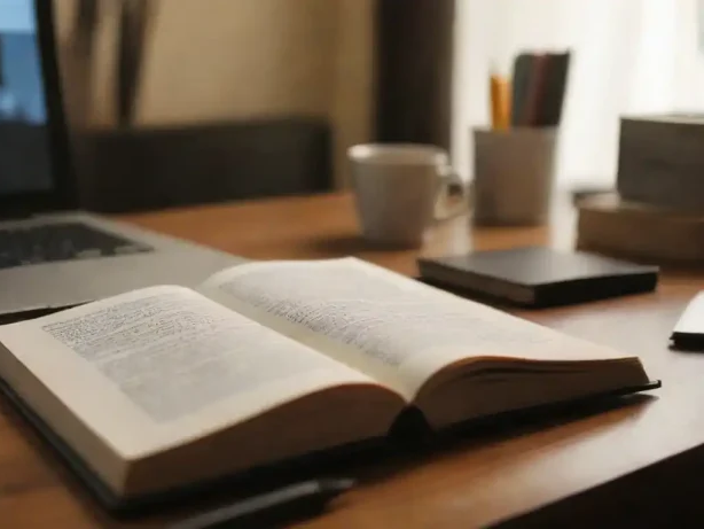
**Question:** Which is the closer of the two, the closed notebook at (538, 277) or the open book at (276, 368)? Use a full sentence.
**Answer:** Comparing the closed notebook at (538, 277) and the open book at (276, 368), the smaller distance from the camera belongs to the open book.

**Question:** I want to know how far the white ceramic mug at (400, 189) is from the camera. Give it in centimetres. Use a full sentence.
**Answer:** The white ceramic mug at (400, 189) has a depth from the camera of 105.0 centimetres.

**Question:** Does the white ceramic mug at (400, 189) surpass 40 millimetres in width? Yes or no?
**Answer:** yes

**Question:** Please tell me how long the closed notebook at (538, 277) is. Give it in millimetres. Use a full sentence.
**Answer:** The estimate for the length of the closed notebook at (538, 277) is 156 millimetres.

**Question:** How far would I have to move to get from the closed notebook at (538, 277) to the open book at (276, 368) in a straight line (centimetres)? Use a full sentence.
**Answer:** Going straight from the closed notebook at (538, 277) to the open book at (276, 368) covers 28.4 centimetres.

